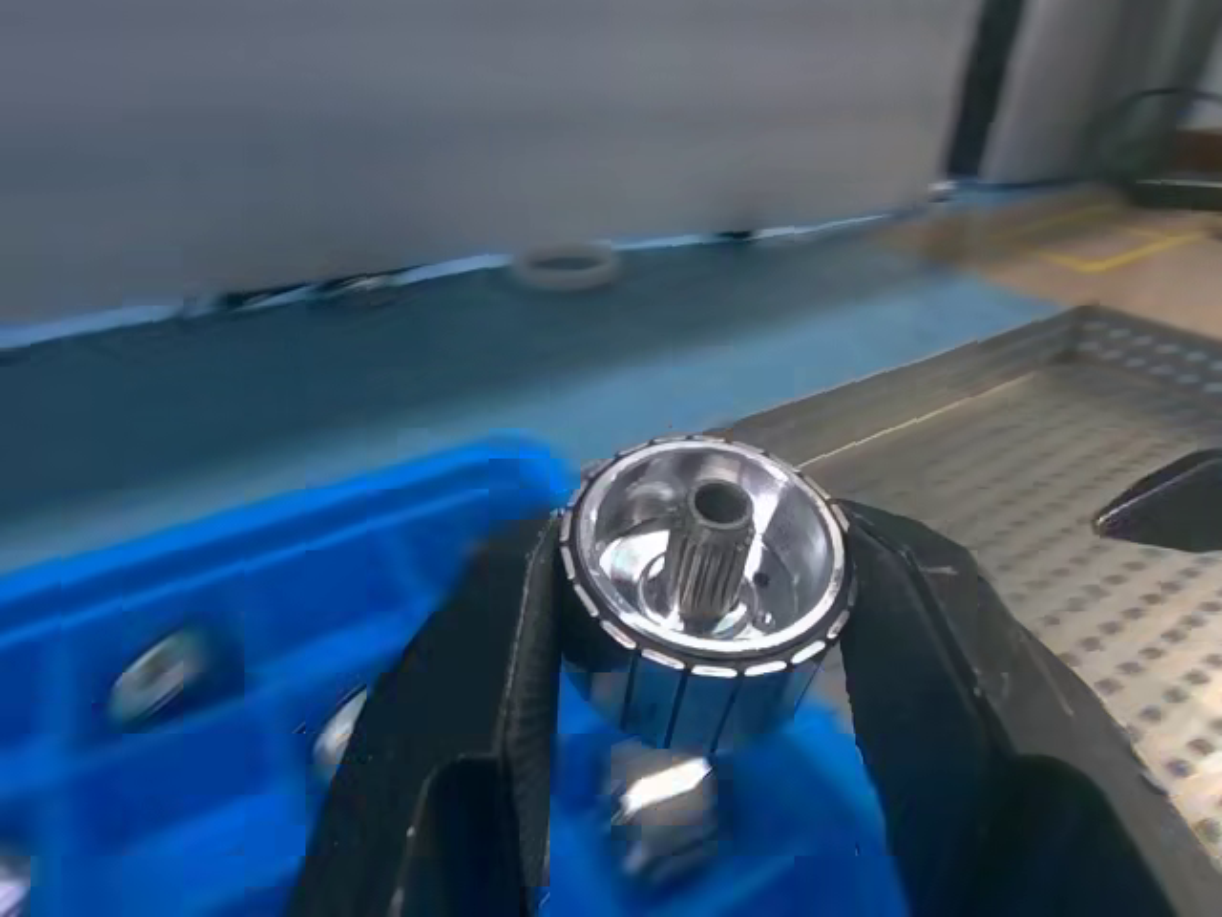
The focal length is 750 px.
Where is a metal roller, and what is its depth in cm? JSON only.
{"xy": [701, 553], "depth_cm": 9.1}
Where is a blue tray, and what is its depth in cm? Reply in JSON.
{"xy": [184, 816], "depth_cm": 19.1}
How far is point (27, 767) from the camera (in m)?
0.20
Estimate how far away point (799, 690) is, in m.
0.09
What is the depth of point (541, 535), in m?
0.09
